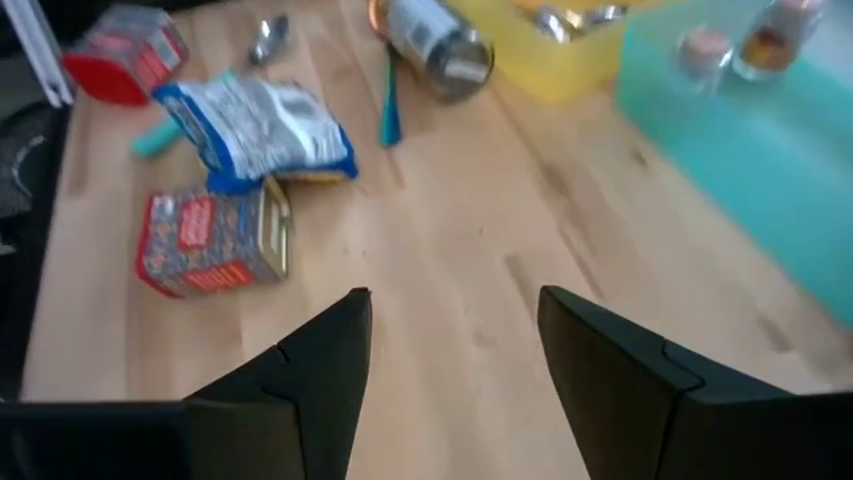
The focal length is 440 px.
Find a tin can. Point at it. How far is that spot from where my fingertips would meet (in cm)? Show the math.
Where the fingertips would meet: pixel (465, 310), depth ≈ 10.9 cm
Tin can: pixel (215, 239), depth ≈ 26.6 cm
Ahead = object depth − fingertip depth = 26.6 − 10.9 = 15.7 cm
Right of the fingertips ≈ -13.9 cm
Down from the fingertips ≈ -1.7 cm
Straight-line distance = √(ahead² + right² + down²) = √(15.7² + (-13.9)² + (-1.7)²) = 21.0 cm
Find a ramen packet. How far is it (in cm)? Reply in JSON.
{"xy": [261, 128], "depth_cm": 30.2}
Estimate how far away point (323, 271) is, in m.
0.297
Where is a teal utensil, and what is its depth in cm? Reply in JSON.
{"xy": [389, 127], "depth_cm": 36.0}
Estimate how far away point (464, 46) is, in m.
0.330
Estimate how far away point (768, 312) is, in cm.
25.6
